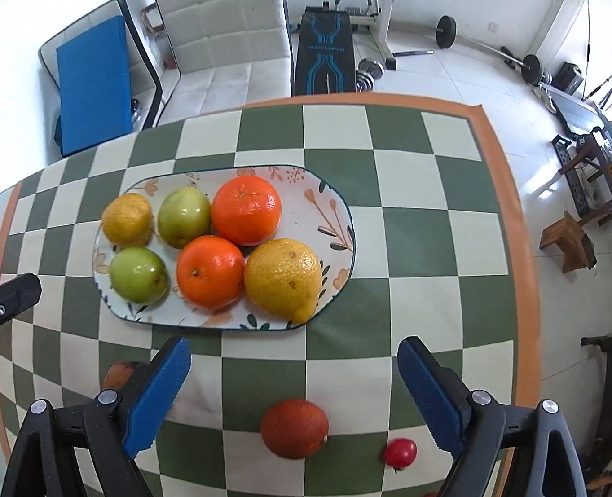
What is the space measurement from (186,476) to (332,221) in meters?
0.31

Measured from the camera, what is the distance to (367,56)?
142.7 cm

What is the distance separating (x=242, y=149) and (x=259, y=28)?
0.69 metres

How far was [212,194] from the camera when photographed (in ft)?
0.91

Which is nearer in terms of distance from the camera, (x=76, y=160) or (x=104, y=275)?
(x=104, y=275)

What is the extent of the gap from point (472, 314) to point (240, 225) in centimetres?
24.6

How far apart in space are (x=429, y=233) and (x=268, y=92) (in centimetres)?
68.8

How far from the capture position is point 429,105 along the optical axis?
33.2 centimetres

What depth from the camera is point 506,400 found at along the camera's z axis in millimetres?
215

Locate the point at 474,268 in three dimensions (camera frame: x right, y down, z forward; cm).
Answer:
(18.4, 2.0, 26.2)

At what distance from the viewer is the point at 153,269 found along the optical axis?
0.21 metres

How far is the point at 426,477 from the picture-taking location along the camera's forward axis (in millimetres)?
195

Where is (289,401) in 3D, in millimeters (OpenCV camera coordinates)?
(-12, 126, 203)

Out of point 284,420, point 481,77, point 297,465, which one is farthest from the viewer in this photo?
point 481,77

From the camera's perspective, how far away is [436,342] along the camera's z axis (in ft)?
0.79

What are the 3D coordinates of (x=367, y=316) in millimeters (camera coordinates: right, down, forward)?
(59, 63, 251)

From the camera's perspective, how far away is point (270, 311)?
20.8cm

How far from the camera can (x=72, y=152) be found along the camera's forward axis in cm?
65.7

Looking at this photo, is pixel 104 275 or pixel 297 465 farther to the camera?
pixel 104 275

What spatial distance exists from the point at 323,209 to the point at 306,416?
0.18m

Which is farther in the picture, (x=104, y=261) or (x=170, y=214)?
(x=104, y=261)

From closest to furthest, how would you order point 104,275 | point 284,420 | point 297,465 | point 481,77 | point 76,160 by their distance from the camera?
point 284,420, point 297,465, point 104,275, point 76,160, point 481,77

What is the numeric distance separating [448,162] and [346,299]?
0.21 meters
